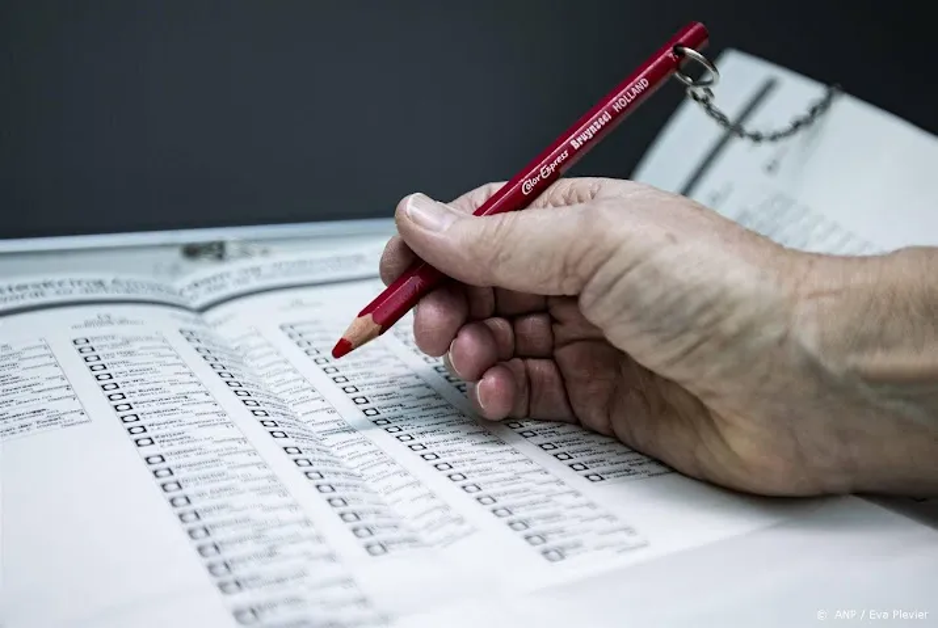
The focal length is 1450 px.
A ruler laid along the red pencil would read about 15cm.
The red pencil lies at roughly 43cm from the camera.
